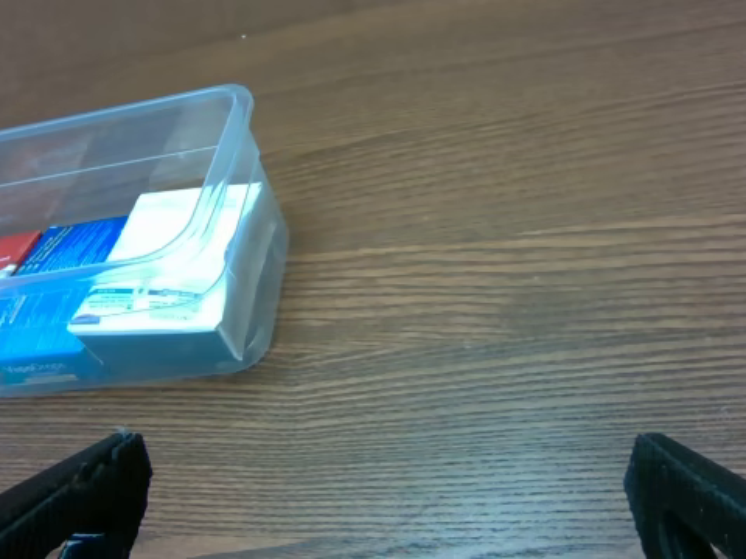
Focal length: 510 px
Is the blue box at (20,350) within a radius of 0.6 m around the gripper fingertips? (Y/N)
Y
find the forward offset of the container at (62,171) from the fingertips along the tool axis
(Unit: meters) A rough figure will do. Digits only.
0.23
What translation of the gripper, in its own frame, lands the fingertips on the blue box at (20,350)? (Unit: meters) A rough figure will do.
0.18 left, then 0.07 down, then 0.14 forward
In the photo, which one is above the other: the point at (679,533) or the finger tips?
the finger tips
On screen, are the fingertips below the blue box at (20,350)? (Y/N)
Y
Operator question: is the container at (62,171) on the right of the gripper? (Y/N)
N
